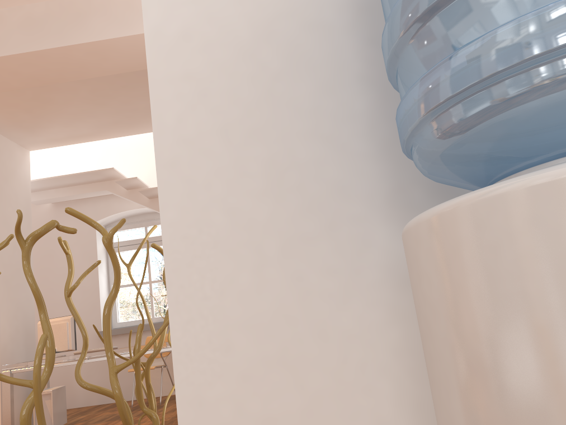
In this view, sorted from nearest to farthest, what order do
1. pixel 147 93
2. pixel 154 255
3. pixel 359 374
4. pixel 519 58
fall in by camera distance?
pixel 519 58
pixel 359 374
pixel 147 93
pixel 154 255

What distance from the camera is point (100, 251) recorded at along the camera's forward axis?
7530 mm

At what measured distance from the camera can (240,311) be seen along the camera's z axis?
2.56 ft

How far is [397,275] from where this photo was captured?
0.78 m

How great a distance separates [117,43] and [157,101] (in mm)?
3242

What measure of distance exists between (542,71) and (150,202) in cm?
673

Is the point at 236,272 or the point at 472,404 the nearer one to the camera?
the point at 472,404

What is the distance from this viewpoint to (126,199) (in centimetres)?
699

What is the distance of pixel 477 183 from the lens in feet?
1.81

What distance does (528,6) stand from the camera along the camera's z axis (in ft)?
1.37

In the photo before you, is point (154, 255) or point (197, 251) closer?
point (197, 251)

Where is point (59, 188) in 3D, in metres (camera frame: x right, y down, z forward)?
(-3.13, -0.34, 6.94)

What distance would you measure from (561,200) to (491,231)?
0.06 metres

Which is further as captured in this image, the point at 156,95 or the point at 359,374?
the point at 156,95

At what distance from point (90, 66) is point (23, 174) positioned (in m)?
2.93

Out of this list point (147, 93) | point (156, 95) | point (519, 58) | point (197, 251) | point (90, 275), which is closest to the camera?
point (519, 58)

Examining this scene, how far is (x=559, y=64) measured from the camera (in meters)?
0.40

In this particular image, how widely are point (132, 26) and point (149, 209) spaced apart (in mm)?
4281

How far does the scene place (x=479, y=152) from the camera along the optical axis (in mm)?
486

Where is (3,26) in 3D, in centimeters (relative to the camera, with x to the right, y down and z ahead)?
(-211, -140, 374)

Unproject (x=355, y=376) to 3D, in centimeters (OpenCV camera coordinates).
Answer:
(11, 25, 75)

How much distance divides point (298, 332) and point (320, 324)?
0.12 feet

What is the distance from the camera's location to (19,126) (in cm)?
574
